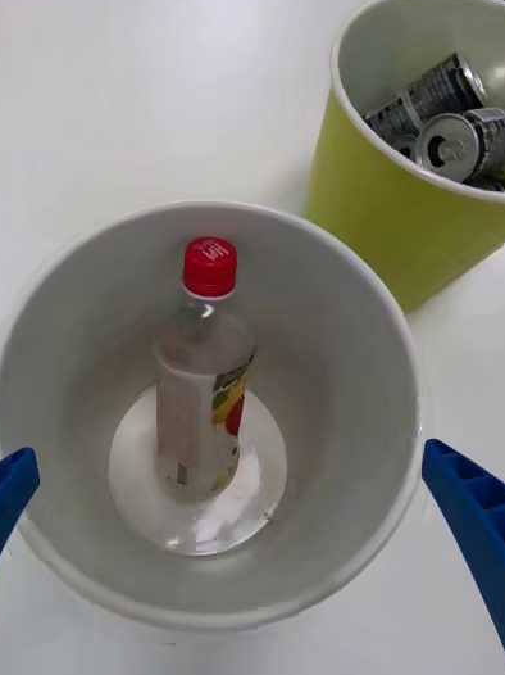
Input: Between the plastic bottle at pixel (201, 385) and pixel (418, 674), which is further from where the shot was taken?
Output: pixel (418, 674)
Input: How much distance separates the camera from pixel (64, 100), in centimeters? Round it.
Output: 58 cm
Input: Give me the range from the camera to pixel (21, 220). Report lengths in centimeters. Round it.
Output: 51 cm
Input: How far apart, point to point, are the plastic bottle at pixel (201, 385) and pixel (178, 520), in centimeters? Round it.
Output: 14 cm
Input: How far does the camera sit from pixel (339, 601), in centimeters? Round it.
Output: 41 cm
Input: please estimate depth for pixel (139, 46)
Report lengths in centimeters. Round it.
Output: 64 cm
